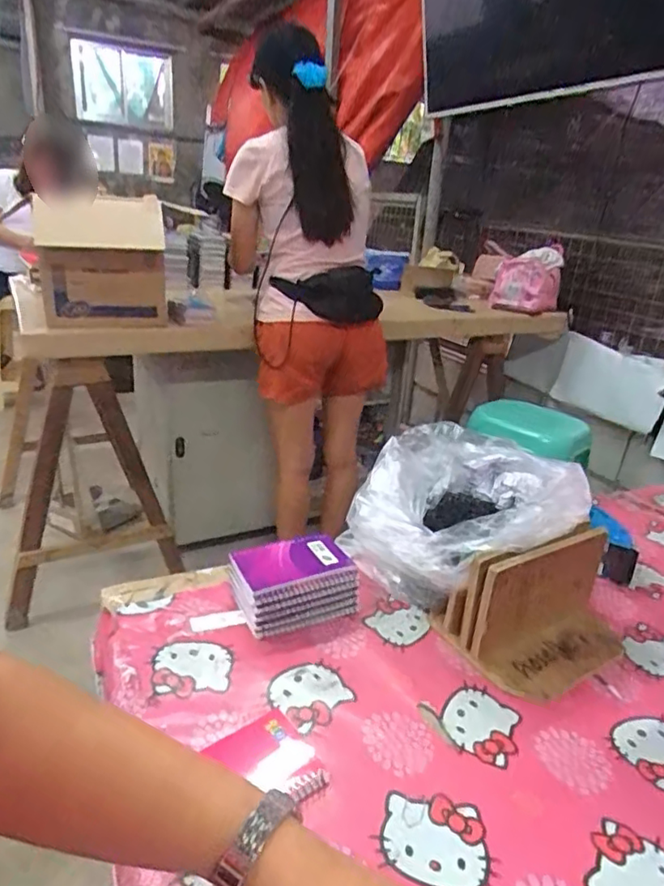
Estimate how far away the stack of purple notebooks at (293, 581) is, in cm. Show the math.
Edge pixels: (234, 599), (357, 569)
Actual span ≈ 15.3 cm
Span in pixels = sqrt((357 - 234)^2 + (599 - 569)^2) = 127 px
Focal length ≈ 580 px
Depth = focal length * actual span / span in pixels = 580 * 15.3 / 127 = 69.9 cm
